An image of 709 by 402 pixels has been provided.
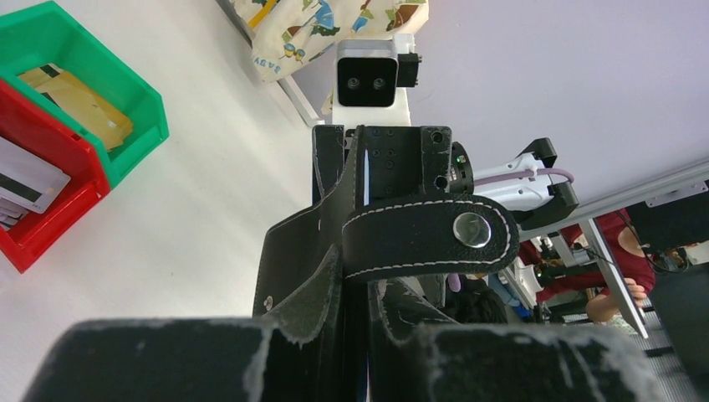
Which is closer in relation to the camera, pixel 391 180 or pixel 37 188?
pixel 391 180

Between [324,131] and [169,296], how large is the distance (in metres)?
0.34

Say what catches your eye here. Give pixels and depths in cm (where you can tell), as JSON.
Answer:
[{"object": "red bin", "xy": [73, 159], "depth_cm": 37.7}, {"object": "holder", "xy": [300, 251]}, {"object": "green bin", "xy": [79, 105], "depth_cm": 44.0}]

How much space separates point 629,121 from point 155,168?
851 millimetres

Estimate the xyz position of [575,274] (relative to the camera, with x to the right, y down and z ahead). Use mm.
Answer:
(865, 290, 1442)

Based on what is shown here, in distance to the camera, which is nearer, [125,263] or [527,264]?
[125,263]

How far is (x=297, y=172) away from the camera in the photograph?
0.73 metres

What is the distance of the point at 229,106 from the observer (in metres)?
0.66

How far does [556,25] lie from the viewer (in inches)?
26.27

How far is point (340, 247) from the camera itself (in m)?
0.13

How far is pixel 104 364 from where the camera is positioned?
31mm

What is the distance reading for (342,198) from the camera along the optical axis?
5.89 inches

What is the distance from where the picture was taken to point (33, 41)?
1.325 feet

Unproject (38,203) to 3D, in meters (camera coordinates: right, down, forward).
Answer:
(-0.325, 0.002, 0.361)

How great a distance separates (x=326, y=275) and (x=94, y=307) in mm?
405

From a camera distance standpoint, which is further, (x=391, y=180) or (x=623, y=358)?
(x=391, y=180)

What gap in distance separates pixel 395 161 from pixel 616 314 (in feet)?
4.39

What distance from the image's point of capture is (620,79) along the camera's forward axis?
679 millimetres
